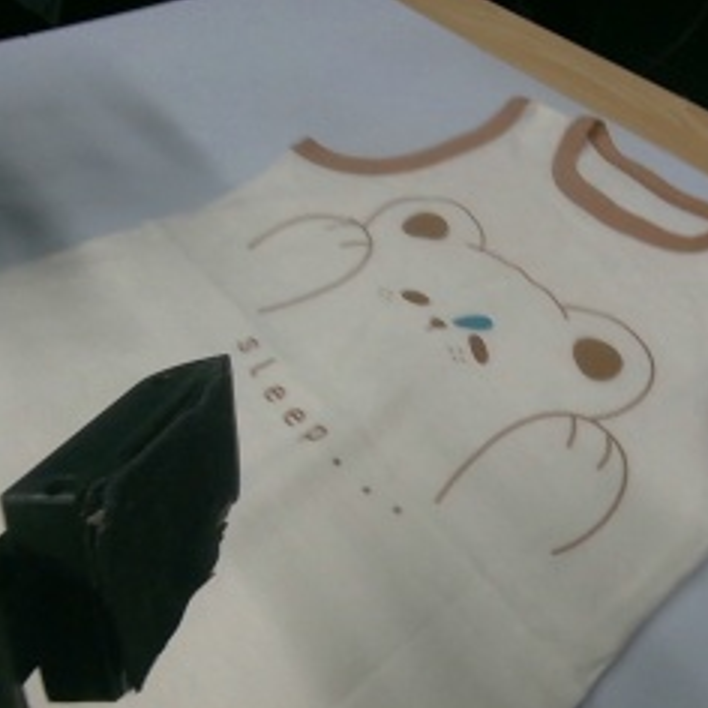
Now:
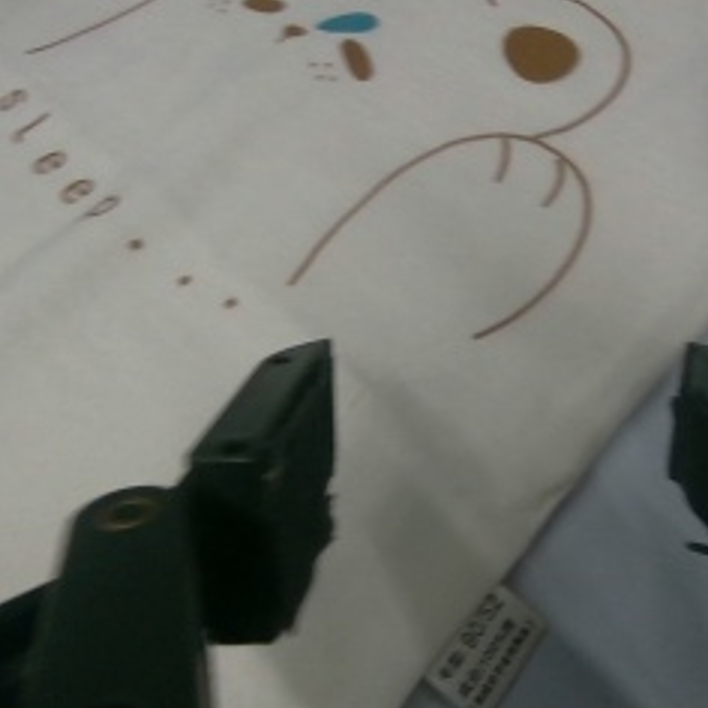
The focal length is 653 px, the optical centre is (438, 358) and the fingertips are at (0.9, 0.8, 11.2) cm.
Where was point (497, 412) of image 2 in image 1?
[567, 605]
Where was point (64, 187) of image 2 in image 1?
[285, 412]
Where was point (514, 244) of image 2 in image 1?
[579, 492]
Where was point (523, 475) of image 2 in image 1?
[584, 648]
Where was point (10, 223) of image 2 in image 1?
[252, 434]
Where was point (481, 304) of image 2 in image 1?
[557, 531]
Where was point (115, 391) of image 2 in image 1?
[325, 562]
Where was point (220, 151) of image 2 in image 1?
[390, 402]
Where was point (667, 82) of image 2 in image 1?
[678, 392]
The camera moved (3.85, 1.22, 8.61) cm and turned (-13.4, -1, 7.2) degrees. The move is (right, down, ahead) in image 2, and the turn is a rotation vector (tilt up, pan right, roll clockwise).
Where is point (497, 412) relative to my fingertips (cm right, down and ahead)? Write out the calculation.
Match in image 1: (567, 605)
Lens distortion: small
Corrected for the turn = (567, 605) rotated by (13.4, 1, -7.2) degrees = (591, 425)
Parallax in x = 591 − 497 = 94 px
Pixels from centre = 591 − 438 = 153 px
Depth = (focal length × move right − pixels from centre × move ahead) ÷ parallax = (653 × 3.85 − 153 × 8.61) ÷ 94 = (2514.05 − 1317.33) ÷ 94 = 1196.72 ÷ 94 = 12.7 cm
Right of the camera = (x − centre x) × depth ÷ focal length = (497 − 438) × 12.7 ÷ 653 = 1.1 cm
Down from the camera = (y − centre y) × depth ÷ focal length = (412 − 358) × 12.7 ÷ 653 = 1.1 cm
From the fingertips = (right, down, depth) − fingertips = (1.1, 1.1, 12.7) − (0.9, 0.8, 11.2) = (0.2, 0.3, 1.5) cm
Between the fingers? maybe
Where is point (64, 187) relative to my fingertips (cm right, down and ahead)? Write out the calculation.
Match in image 1: (285, 412)
Lens distortion: small
Corrected for the turn = (285, 412) rotated by (13.4, 1, -7.2) degrees = (295, 277)
Parallax in x = 295 − 64 = 231 px
Pixels from centre = 295 − 438 = -143 px
Depth = (focal length × move right − pixels from centre × move ahead) ÷ parallax = (653 × 3.85 − (-143) × 8.61) ÷ 231 = (2514.05 − (-1231.23)) ÷ 231 = 3745.28 ÷ 231 = 16.2 cm
Right of the camera = (x − centre x) × depth ÷ focal length = (64 − 438) × 16.2 ÷ 653 = -9.3 cm
Down from the camera = (y − centre y) × depth ÷ focal length = (187 − 358) × 16.2 ÷ 653 = -4.2 cm
From the fingertips = (right, down, depth) − fingertips = (-9.3, -4.2, 16.2) − (0.9, 0.8, 11.2) = (-10.2, -5.0, 5.0) cm
Between the fingers? no
